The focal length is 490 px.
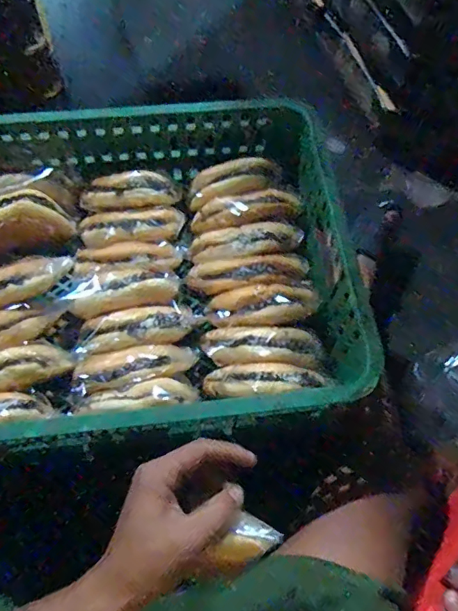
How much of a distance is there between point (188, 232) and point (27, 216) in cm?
22.1

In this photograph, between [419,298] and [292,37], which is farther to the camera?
[292,37]

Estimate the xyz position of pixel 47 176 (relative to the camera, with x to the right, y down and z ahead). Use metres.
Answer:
(-0.256, -0.181, 0.689)

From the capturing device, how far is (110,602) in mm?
335

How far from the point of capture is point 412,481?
0.66 meters

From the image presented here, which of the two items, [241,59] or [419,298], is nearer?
[419,298]

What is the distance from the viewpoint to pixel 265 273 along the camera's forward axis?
0.62m

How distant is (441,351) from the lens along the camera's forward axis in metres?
0.95

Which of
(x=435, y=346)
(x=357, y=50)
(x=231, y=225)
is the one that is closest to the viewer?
(x=231, y=225)

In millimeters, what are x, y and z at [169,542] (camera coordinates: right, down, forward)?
(-40, 160, 331)

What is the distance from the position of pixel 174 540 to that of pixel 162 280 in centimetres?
34.0

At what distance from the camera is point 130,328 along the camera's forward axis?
1.875 ft

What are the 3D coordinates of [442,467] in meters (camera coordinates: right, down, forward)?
(0.300, 0.228, 0.689)

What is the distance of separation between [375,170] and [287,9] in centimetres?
69.6

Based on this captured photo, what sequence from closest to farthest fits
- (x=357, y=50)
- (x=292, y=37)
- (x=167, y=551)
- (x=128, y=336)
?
(x=167, y=551), (x=128, y=336), (x=357, y=50), (x=292, y=37)

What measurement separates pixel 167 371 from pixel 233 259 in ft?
0.59

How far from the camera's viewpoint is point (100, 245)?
63.6cm

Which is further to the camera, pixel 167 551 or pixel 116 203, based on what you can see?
pixel 116 203

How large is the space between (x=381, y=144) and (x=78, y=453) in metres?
0.91

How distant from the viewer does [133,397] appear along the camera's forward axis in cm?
53.8

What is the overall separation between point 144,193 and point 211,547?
0.48 meters

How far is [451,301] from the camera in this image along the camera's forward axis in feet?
3.20

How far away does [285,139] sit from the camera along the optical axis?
0.77 m
